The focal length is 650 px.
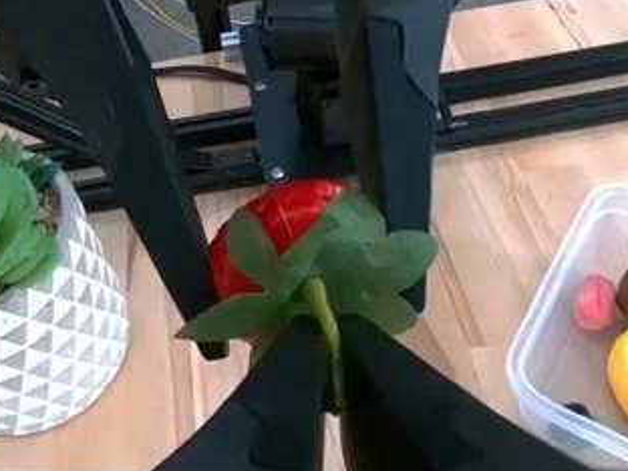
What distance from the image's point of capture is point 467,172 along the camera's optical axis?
0.513 m

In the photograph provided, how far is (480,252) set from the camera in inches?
18.28

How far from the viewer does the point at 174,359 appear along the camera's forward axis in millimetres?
423

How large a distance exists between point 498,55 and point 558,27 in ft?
0.241

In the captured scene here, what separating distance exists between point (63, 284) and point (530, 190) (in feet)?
1.117

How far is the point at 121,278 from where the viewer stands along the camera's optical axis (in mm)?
468

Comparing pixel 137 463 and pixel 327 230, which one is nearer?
pixel 327 230

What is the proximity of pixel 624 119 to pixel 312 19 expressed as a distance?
0.283 m

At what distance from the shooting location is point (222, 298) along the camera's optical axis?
121mm

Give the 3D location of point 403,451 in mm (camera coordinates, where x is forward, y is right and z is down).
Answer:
(67, 9, 22)

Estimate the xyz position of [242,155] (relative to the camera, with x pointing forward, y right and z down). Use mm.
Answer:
(510, -57, -62)

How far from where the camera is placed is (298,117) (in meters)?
0.515

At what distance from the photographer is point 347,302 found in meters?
0.113

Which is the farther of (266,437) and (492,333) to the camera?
(492,333)

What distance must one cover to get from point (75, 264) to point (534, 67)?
412 mm

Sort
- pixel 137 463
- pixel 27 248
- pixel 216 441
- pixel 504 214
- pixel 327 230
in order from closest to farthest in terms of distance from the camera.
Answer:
pixel 216 441 < pixel 327 230 < pixel 27 248 < pixel 137 463 < pixel 504 214

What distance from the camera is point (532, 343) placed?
0.348m
